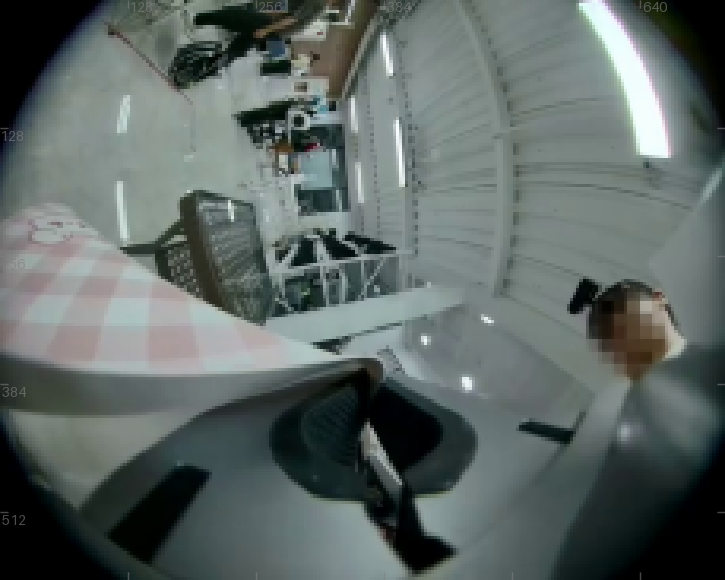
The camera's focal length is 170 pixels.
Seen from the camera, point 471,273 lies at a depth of 2.11m.
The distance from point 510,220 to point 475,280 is 0.91m.
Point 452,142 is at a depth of 1.64m.
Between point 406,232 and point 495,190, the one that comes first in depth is point 495,190.
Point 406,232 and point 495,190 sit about 1.63m from each other.
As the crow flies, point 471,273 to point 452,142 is 1.77m.
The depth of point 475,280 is 2.08m.
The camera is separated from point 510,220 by 1.40m.
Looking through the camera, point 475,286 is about 2.02m away.
